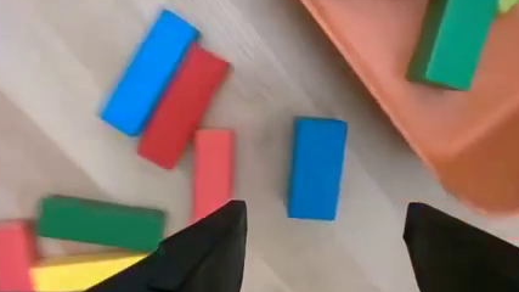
The camera is separated from the blue bar seen at (x=317, y=167) by twenty-four centimetres.
Compared with the jaws, the orange bin seen at (x=486, y=108) is off to the right.
The distance between the lens and the orange bin seen at (x=486, y=108) is twenty-six centimetres.
